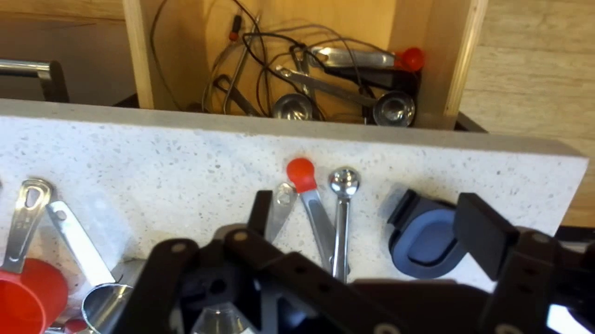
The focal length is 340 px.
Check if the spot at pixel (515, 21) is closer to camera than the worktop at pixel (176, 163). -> No.
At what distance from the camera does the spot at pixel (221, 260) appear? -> 0.111 meters.
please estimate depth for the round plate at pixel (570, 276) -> Not in this picture.
